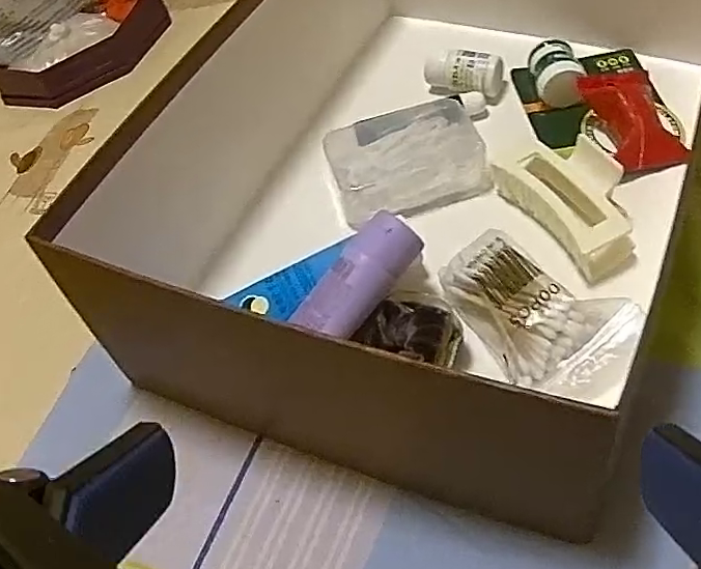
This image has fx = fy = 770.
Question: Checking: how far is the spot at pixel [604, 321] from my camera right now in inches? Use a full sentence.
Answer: The spot at pixel [604, 321] lies at roughly 13.2 inches from the camera.

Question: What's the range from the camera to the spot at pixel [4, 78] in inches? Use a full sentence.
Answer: The distance between the lens and the spot at pixel [4, 78] is 41.9 inches.

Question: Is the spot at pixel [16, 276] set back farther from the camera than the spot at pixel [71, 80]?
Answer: No.

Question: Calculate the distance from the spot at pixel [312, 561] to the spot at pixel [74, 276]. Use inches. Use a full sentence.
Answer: The real-world distance between the spot at pixel [312, 561] and the spot at pixel [74, 276] is approximately 6.1 inches.

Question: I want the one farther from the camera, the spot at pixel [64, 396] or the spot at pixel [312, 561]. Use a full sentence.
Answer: Of the spot at pixel [64, 396] and the spot at pixel [312, 561], the camera is farther from the spot at pixel [64, 396].

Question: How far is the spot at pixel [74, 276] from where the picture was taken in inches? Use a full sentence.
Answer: The camera sees the spot at pixel [74, 276] at a depth of 12.1 inches.

